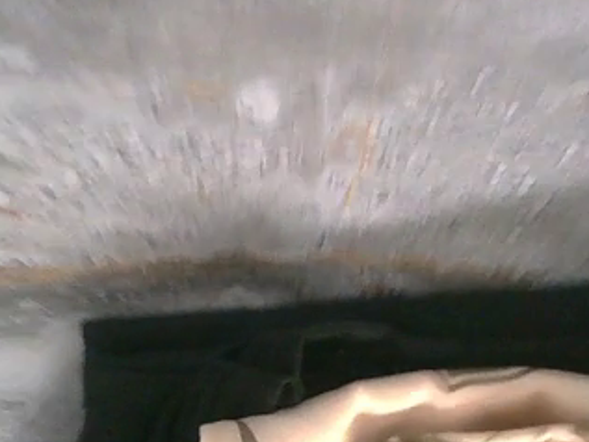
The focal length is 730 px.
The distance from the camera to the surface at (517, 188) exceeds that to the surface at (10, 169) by 4.2 cm.
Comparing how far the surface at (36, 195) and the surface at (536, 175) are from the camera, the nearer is the surface at (36, 195).
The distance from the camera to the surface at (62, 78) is 15.2 cm.
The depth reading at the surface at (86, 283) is 16.4 cm.
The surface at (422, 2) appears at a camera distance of 17.4 cm.
